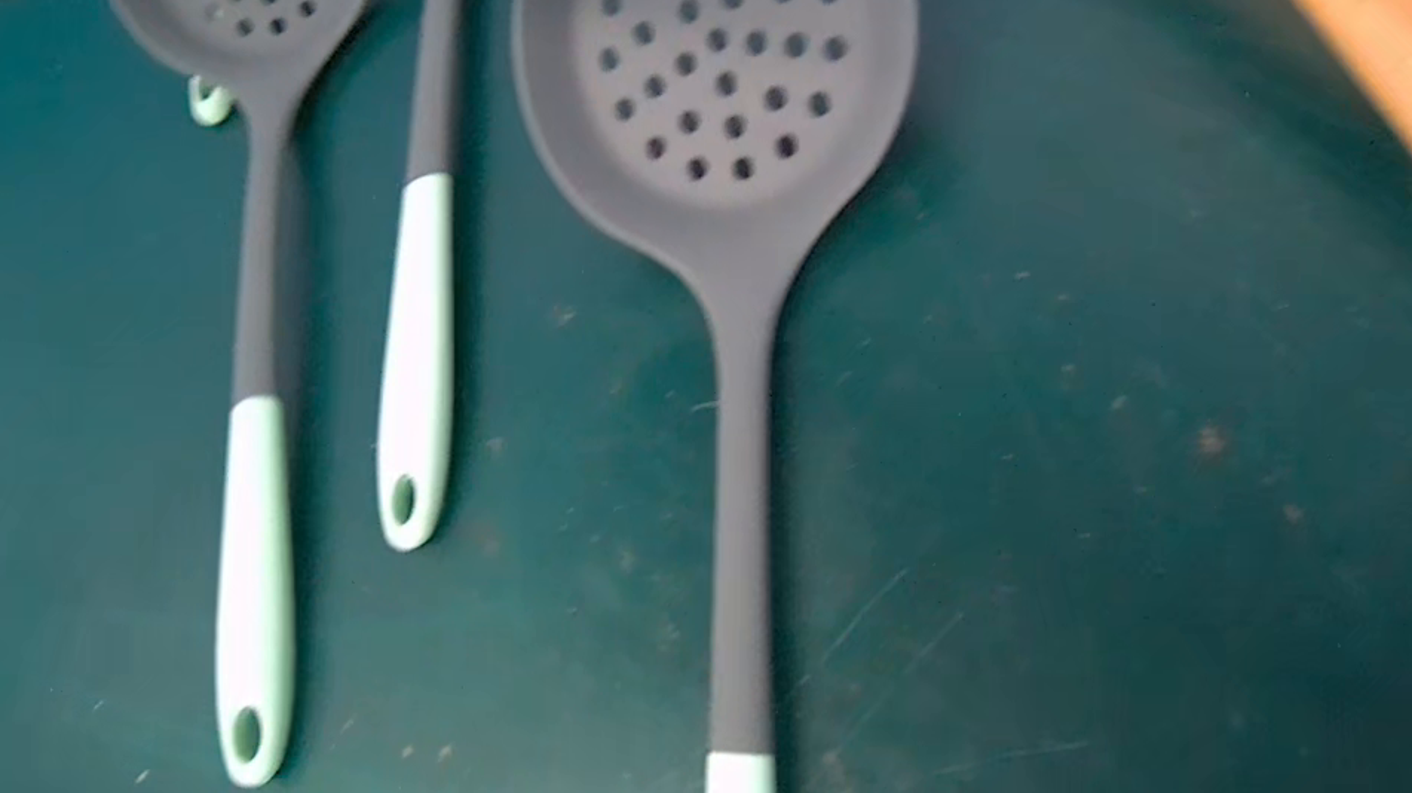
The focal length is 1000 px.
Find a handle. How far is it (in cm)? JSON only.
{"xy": [253, 510], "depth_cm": 28.7}
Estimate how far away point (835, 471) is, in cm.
23.4
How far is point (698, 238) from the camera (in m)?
0.258
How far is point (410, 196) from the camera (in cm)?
30.3
